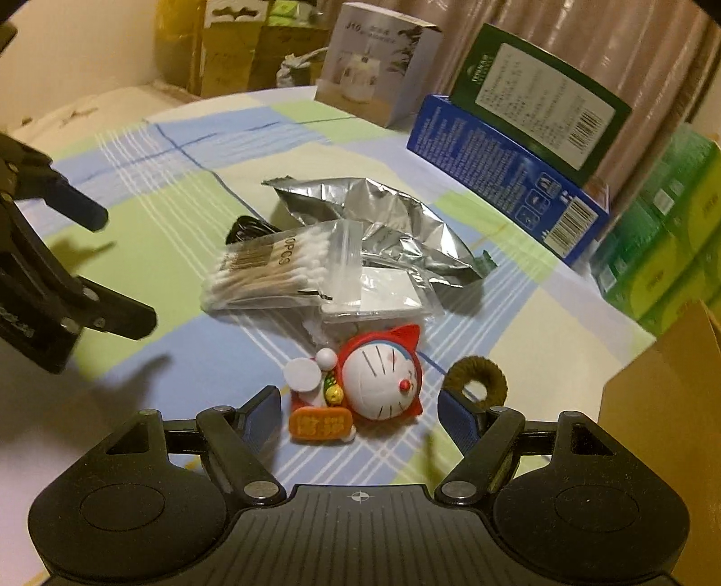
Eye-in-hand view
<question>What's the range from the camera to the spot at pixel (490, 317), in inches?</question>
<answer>Around 10.1in.</answer>
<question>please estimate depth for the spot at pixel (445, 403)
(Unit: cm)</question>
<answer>Around 12.0cm.</answer>
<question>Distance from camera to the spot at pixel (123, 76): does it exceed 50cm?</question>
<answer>Yes.</answer>
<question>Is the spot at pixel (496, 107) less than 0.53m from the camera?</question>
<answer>Yes.</answer>
